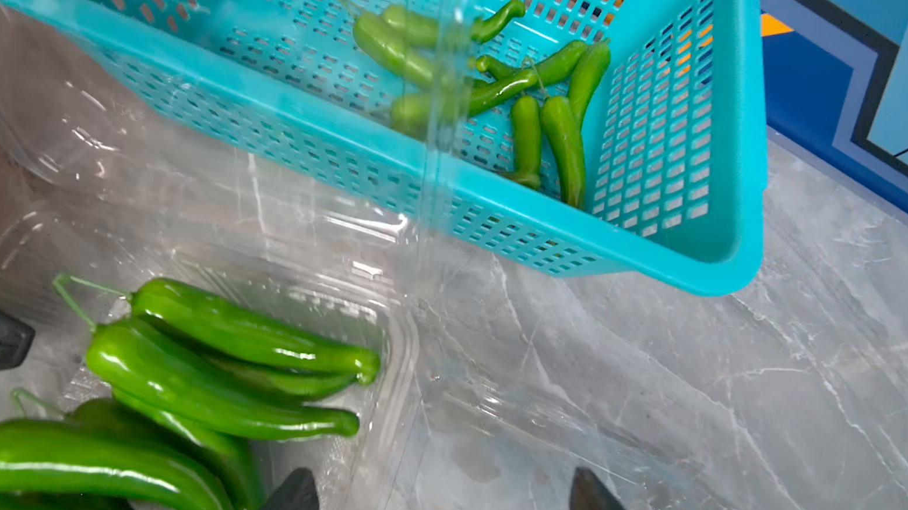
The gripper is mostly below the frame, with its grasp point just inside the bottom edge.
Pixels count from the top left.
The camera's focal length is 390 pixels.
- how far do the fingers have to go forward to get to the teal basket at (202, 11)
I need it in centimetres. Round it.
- 24 centimetres
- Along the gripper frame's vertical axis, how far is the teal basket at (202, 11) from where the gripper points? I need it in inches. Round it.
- up by 4 inches
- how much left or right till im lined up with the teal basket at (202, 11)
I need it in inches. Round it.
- left by 6 inches
